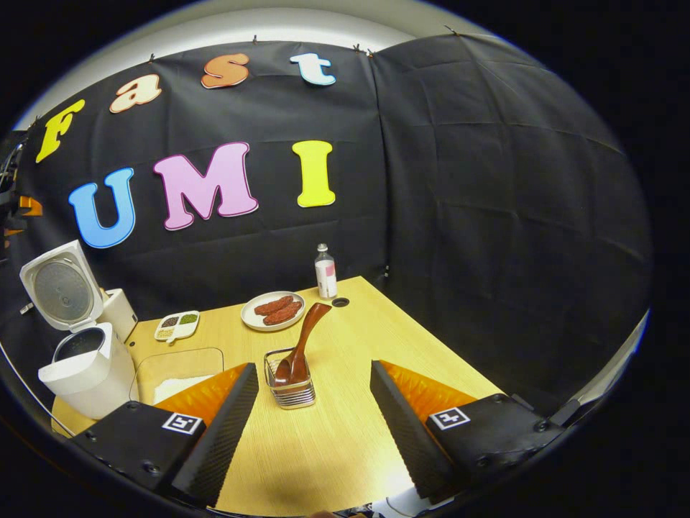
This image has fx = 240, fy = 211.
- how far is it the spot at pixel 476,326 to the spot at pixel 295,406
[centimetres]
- 82 cm
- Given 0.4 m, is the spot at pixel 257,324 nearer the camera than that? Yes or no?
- No
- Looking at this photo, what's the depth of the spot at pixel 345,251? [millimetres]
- 1022 mm
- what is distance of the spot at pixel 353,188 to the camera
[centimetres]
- 97 cm
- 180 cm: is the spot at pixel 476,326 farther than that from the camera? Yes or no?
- No
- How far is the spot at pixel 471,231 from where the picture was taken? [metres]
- 0.80 m
